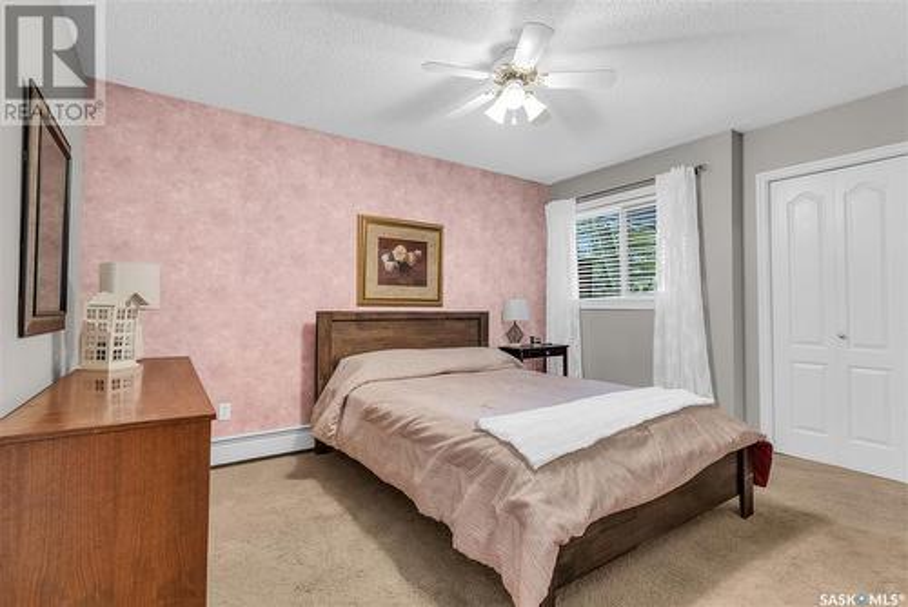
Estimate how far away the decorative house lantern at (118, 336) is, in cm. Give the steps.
Opposite edges: (112, 293), (112, 370)
Actual size ≈ 33.4 cm
Size in pixels = 370 − 293 = 77 px
Focal length ≈ 450 px
Depth = focal length × actual size ÷ size in pixels = 450 × 33.4 ÷ 77 = 195.2 cm
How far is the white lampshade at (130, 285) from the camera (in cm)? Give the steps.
Opposite edges: (99, 285), (161, 285)
Actual size ≈ 31.7 cm
Size in pixels = 161 − 99 = 62 px
Depth = focal length × actual size ÷ size in pixels = 450 × 31.7 ÷ 62 = 230.1 cm
